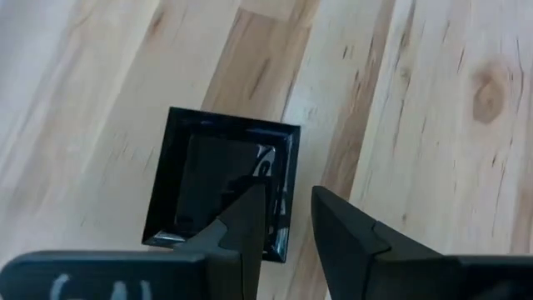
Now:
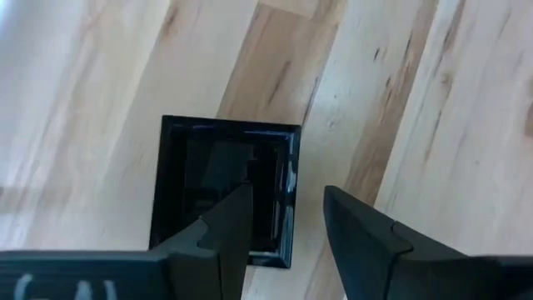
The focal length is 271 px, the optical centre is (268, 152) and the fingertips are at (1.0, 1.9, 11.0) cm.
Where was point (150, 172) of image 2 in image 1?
[135, 162]
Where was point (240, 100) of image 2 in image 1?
[223, 94]
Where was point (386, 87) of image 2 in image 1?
[355, 79]
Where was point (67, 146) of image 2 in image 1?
[46, 140]
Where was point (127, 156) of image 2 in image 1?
[111, 147]
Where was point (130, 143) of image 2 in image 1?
[115, 135]
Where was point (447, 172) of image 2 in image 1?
[414, 153]
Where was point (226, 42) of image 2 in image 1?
[209, 42]
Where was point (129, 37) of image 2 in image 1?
[116, 36]
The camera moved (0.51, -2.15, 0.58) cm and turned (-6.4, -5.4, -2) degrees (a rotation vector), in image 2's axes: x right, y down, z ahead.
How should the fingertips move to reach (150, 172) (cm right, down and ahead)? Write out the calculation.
Match in image 1: (135, 162)
Lens distortion: small
Without the rotation = (135, 162) rotated by (6.4, 5.4, 2) degrees = (165, 128)
Parallax in y = 128 − 172 = -44 px
Pixels from centre = 128 − 152 = -24 px
Depth = (focal length × move down − pixels from centre × move ahead) / parallax = (271 × (-2.15) − (-24) × 0.58) / (-44) = (-582.65 − (-13.92)) / (-44) = -568.73 / (-44) = 12.9 cm
Right of the camera = (x − centre x) × depth / focal length = (150 − 268) × 12.9 / 271 = -5.6 cm
Down from the camera = (y − centre y) × depth / focal length = (172 − 152) × 12.9 / 271 = 1.0 cm
From the fingertips = (right, down, depth) − fingertips = (-5.6, 1.0, 12.9) − (1.0, 1.9, 11.0) = (-6.6, -0.9, 1.9) cm
Would the fingertips close on that exact spot? no
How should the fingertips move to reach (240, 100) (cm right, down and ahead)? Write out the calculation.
Match in image 1: (223, 94)
Lens distortion: small
Without the rotation = (223, 94) rotated by (6.4, 5.4, 2) degrees = (251, 61)
Parallax in y = 61 − 100 = -39 px
Pixels from centre = 61 − 152 = -91 px
Depth = (focal length × move down − pixels from centre × move ahead) / parallax = (271 × (-2.15) − (-91) × 0.58) / (-39) = (-582.65 − (-52.78)) / (-39) = -529.87 / (-39) = 13.6 cm
Right of the camera = (x − centre x) × depth / focal length = (240 − 268) × 13.6 / 271 = -1.4 cm
Down from the camera = (y − centre y) × depth / focal length = (100 − 152) × 13.6 / 271 = -2.6 cm
From the fingertips = (right, down, depth) − fingertips = (-1.4, -2.6, 13.6) − (1.0, 1.9, 11.0) = (-2.4, -4.5, 2.6) cm
Would the fingertips close on that exact spot? no
